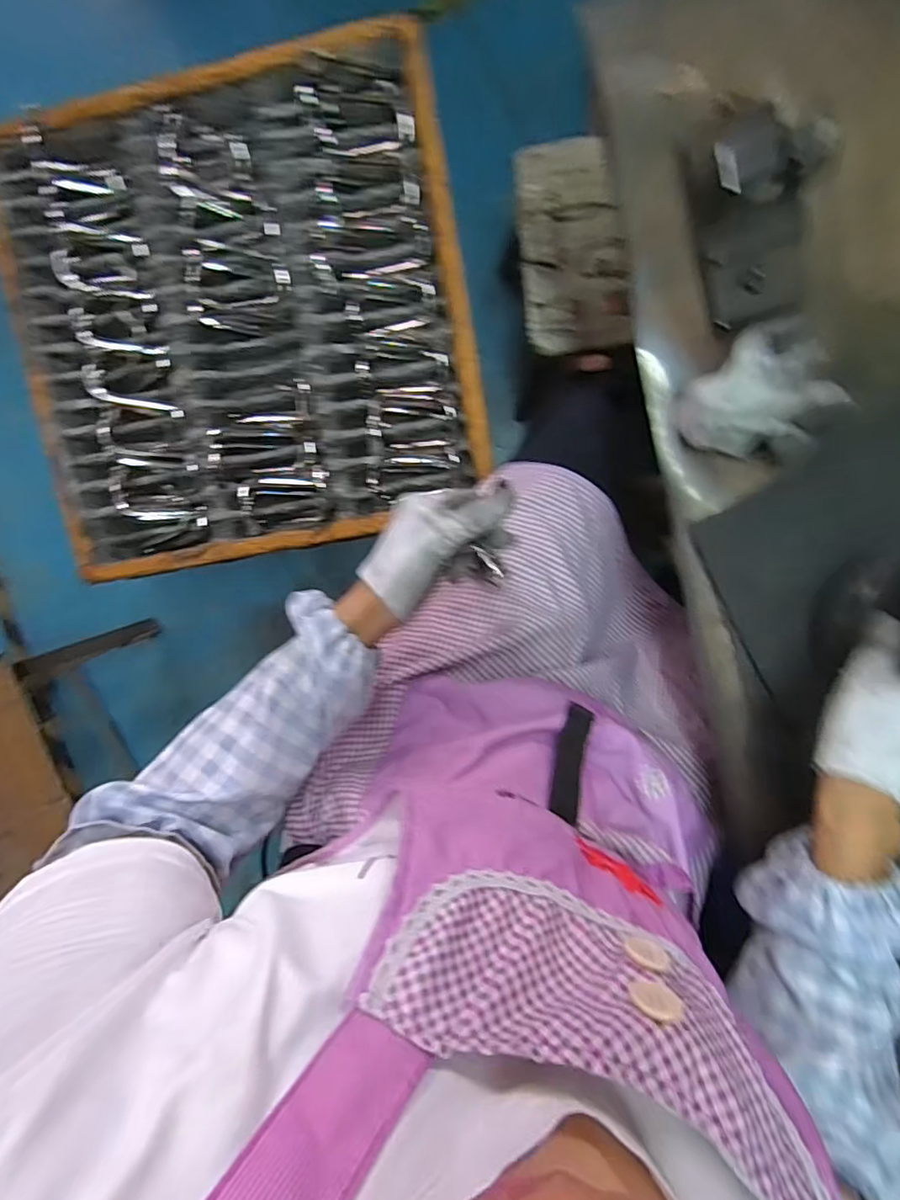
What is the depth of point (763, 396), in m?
0.341
